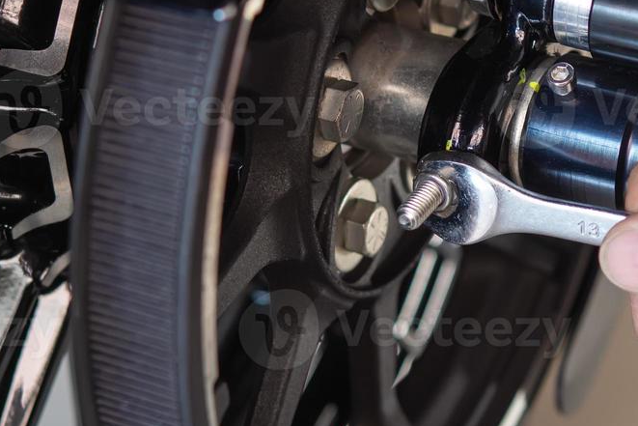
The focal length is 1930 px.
**Looking at the open-end wrench located at column 493, row 207, how wide is it? (in cm) Just the number.**
2.3

**Please tell me the depth of the open-end wrench located at column 493, row 207 as seen from the camera. (in cm) Just the number.**
68.1

